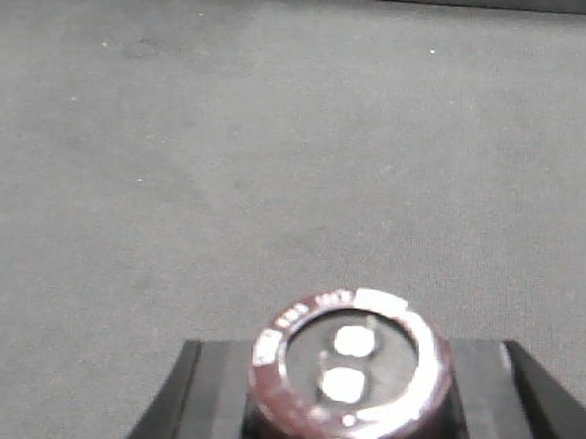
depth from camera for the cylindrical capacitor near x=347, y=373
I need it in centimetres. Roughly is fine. 10 cm.
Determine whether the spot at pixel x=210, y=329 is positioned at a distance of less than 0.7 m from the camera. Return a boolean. True
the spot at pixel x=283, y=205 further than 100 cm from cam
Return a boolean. False
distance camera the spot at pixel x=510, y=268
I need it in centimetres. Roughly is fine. 55 cm.
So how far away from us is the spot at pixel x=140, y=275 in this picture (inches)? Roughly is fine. 23 in.
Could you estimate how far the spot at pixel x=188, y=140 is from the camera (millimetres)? 716 mm.
